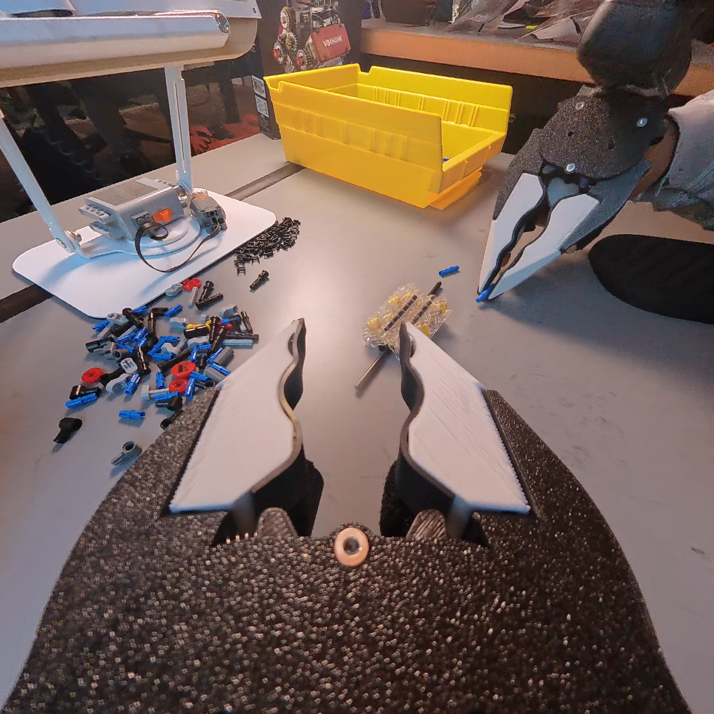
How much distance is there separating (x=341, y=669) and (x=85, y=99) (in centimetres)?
231.5

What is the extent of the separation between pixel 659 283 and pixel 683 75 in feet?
0.52

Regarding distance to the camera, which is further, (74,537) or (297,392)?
(74,537)

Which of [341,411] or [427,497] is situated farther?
[341,411]

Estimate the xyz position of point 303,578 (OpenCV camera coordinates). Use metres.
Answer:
(-0.009, 0.036, 0.048)

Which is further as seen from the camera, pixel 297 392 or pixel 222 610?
pixel 297 392

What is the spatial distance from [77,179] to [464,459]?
6.483 ft

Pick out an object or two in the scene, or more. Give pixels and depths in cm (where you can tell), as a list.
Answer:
- grey worktop (541, 386): 22.6 cm
- clear block (407, 315)

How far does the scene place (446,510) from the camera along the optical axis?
6.6 cm

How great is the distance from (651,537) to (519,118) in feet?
2.18

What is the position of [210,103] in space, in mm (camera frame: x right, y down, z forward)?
(-883, -1528, 1803)

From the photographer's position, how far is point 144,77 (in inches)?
59.42

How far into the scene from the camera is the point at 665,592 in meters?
0.15

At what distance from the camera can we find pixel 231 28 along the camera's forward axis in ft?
0.89

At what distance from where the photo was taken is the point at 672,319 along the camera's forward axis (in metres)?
0.28

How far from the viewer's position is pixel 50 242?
0.31m

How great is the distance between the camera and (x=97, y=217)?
0.28 meters

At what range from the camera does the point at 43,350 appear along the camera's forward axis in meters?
0.23
